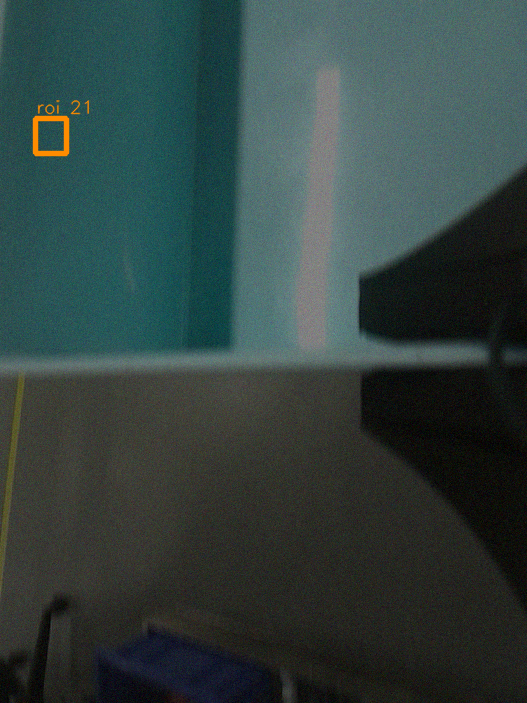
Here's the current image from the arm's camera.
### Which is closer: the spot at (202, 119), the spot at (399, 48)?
The spot at (399, 48)

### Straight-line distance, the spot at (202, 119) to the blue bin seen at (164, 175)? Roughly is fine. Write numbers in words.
Three centimetres

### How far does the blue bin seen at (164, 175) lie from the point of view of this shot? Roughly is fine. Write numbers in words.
Twenty-six centimetres

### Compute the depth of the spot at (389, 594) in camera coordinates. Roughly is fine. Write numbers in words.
One hundred fifteen centimetres

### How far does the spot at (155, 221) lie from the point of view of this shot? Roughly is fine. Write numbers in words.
Twenty-six centimetres

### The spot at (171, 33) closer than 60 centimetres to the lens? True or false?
True

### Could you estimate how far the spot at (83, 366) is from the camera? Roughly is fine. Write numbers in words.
Sixteen centimetres

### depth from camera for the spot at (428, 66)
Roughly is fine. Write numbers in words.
Twenty-two centimetres

